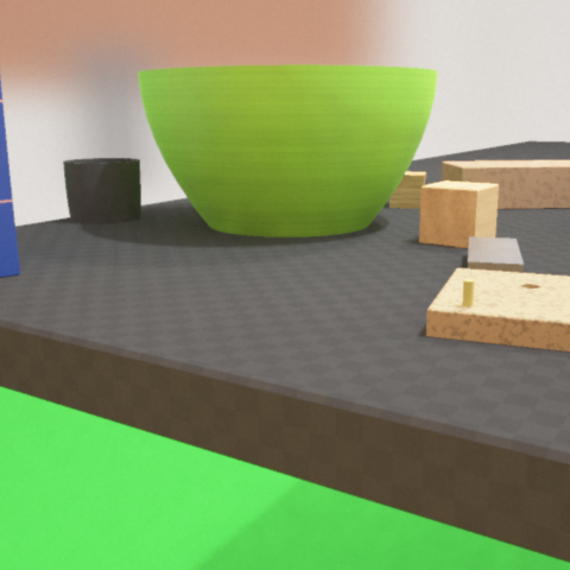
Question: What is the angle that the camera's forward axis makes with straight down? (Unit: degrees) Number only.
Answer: 76

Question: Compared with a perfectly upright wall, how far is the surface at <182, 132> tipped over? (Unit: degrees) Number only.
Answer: 18

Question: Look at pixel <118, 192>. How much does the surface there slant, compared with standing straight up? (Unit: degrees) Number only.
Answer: 2

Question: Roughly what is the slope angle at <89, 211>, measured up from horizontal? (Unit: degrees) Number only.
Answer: 85

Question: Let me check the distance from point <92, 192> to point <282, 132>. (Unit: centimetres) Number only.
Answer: 17.3

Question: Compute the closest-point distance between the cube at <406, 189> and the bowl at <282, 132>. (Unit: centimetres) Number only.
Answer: 3.2

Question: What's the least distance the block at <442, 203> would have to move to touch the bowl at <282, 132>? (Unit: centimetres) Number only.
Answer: 2.9

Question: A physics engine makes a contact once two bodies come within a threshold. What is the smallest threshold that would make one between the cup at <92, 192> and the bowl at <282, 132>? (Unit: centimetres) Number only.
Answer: 2.6

